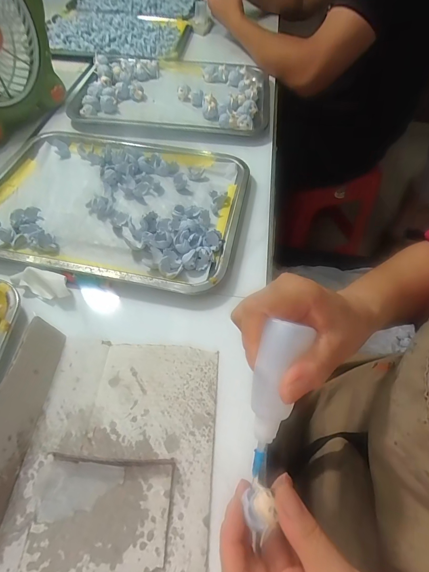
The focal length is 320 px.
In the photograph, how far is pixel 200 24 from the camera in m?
0.848

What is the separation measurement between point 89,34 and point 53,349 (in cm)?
75.7

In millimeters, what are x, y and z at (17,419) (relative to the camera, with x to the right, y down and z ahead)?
(-160, 109, 263)

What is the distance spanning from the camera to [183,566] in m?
0.231

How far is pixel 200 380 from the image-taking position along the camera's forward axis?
311 mm

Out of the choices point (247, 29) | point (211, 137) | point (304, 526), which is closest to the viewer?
point (304, 526)

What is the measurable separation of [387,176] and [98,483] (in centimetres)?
112.4

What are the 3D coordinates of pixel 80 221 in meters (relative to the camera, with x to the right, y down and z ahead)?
(-0.177, -0.085, 0.429)

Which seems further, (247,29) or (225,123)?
(247,29)

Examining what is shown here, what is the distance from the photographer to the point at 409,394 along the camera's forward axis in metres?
0.206

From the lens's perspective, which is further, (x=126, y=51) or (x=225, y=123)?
(x=126, y=51)

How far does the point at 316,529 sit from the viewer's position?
0.196 meters

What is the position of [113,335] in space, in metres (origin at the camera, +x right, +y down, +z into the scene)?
(-0.112, 0.055, 0.361)

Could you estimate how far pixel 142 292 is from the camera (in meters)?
0.362

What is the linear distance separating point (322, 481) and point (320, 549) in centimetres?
15.4

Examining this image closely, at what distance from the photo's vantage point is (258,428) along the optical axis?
0.212m

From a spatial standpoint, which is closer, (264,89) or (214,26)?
(264,89)

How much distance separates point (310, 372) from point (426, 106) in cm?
113.7

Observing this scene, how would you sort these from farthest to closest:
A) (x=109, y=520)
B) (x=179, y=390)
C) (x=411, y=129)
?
1. (x=411, y=129)
2. (x=179, y=390)
3. (x=109, y=520)

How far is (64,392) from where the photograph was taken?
300mm

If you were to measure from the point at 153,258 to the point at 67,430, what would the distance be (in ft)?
0.640

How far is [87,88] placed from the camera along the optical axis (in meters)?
0.599

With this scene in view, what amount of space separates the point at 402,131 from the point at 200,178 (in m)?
0.849
